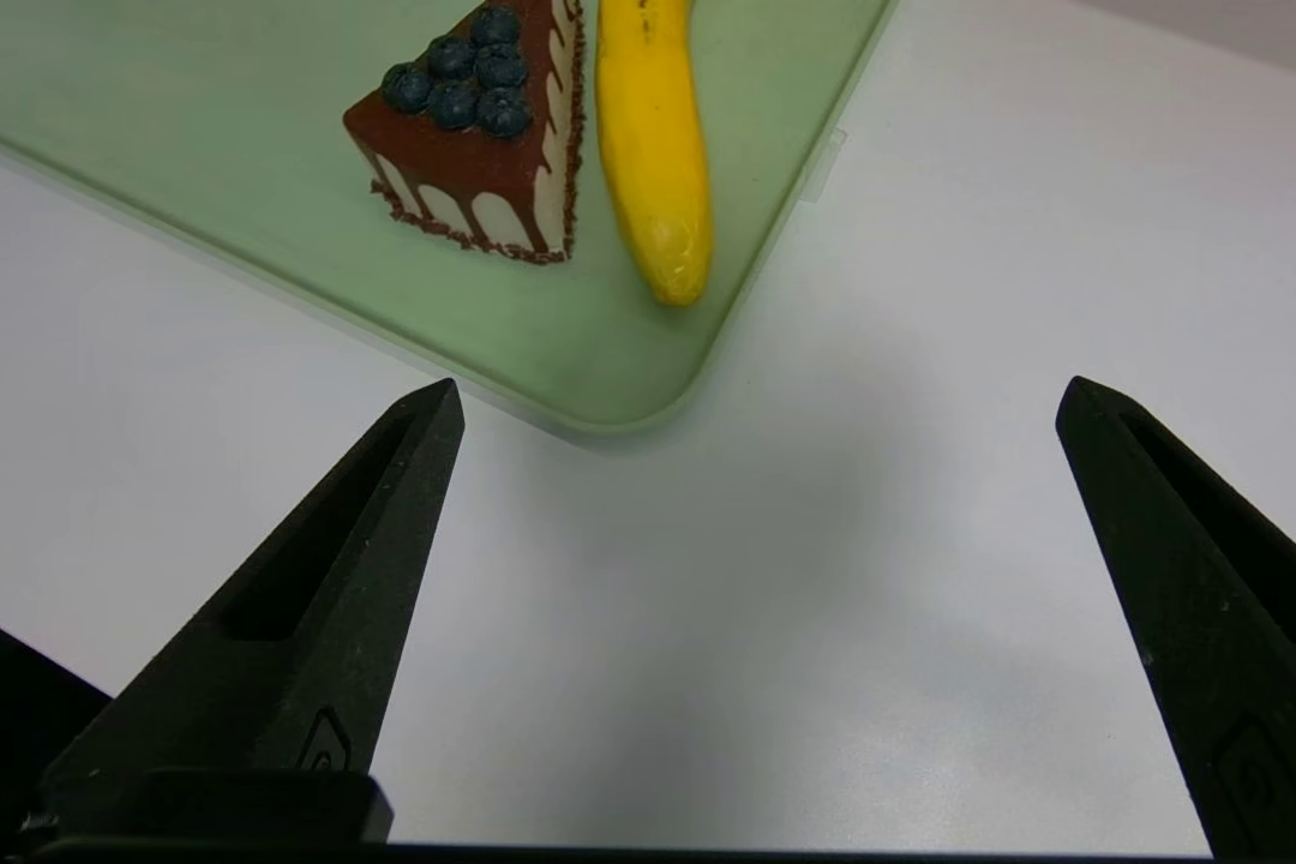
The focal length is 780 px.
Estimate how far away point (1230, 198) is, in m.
0.26
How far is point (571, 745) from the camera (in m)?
0.24
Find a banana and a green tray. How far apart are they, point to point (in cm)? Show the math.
Banana: pixel (649, 118), depth ~ 24.1 cm
Green tray: pixel (169, 100), depth ~ 30.0 cm
Gap across the image ~ 19.3 cm
Depth gap = 30.0 - 24.1 = 5.9 cm
Total distance = sqrt(gap across the image**2 + depth gap**2) = sqrt(19.3**2 + 5.9**2) = 20.2 cm
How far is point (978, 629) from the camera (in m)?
0.24
